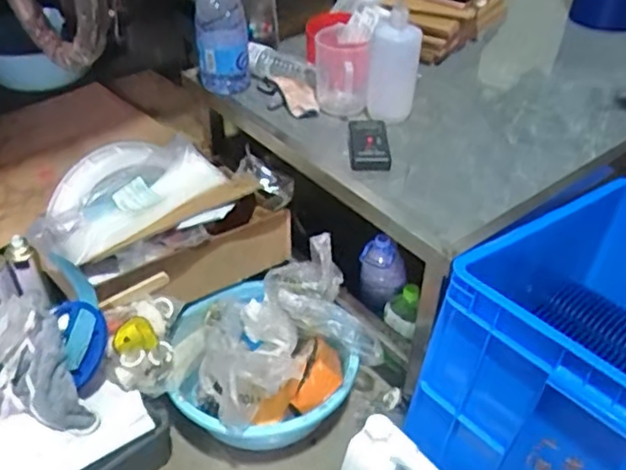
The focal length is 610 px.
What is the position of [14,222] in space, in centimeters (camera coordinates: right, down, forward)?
(-61.8, -2.6, 127.4)

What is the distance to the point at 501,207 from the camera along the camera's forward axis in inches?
40.36

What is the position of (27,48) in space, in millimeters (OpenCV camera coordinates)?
(-660, -431, 1433)

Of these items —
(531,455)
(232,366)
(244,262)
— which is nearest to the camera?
(531,455)

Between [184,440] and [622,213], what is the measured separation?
3.026 ft

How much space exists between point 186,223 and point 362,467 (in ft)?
1.78

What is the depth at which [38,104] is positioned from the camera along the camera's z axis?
152.9cm

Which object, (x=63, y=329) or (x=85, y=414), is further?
(x=63, y=329)

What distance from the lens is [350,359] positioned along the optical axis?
1.14m

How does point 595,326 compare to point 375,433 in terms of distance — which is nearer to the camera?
point 375,433

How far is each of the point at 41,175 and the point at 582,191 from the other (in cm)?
111.6

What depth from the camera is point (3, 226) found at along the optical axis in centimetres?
126.0

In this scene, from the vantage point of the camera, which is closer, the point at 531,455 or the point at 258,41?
the point at 531,455

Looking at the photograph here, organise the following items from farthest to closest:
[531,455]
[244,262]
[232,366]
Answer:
1. [244,262]
2. [232,366]
3. [531,455]

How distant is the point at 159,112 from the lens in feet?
5.19

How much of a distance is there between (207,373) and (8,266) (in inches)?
19.68

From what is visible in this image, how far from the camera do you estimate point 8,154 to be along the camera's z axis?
56.85 inches

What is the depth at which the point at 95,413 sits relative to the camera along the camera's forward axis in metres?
1.01

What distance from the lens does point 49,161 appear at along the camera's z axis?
4.557ft

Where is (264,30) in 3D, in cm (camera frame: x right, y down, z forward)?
(-9.7, -40.9, 124.3)

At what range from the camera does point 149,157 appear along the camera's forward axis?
1213 mm

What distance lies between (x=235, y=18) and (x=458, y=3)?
52.0 centimetres

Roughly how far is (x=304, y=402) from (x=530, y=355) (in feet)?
1.41
